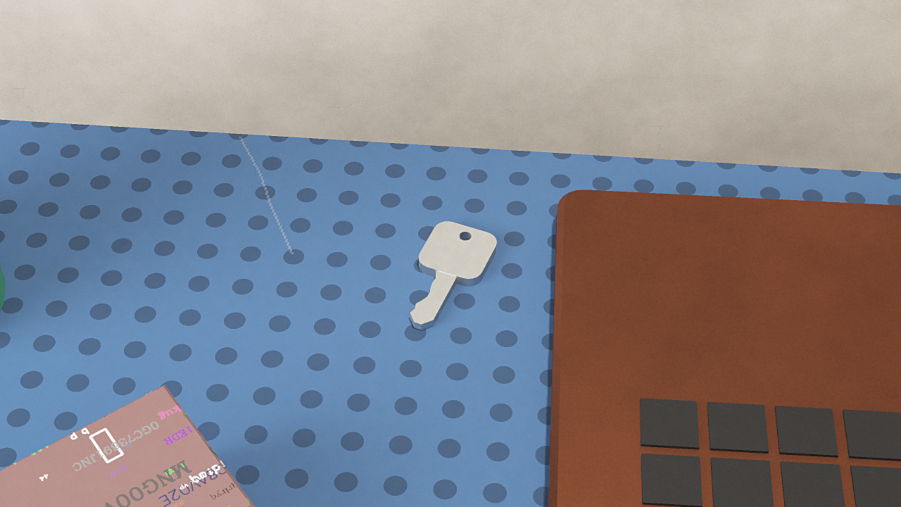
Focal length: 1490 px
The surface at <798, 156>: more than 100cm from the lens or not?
No.
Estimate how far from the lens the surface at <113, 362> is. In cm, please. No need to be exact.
~45cm.
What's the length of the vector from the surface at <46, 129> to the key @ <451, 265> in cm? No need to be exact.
~16cm.
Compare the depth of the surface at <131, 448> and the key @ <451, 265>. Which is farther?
The key @ <451, 265>.
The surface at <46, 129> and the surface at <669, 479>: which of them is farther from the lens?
The surface at <46, 129>.
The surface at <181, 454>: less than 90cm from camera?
Yes.
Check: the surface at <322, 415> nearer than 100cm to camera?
Yes.
